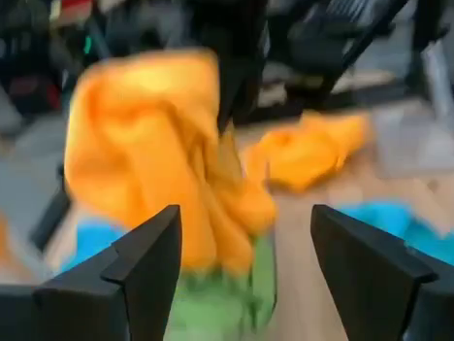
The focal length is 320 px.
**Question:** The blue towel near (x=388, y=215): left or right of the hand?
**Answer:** Right.

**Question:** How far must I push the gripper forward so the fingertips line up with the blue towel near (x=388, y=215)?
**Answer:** 244 mm.

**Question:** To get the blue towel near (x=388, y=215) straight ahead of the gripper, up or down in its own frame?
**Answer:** Down.

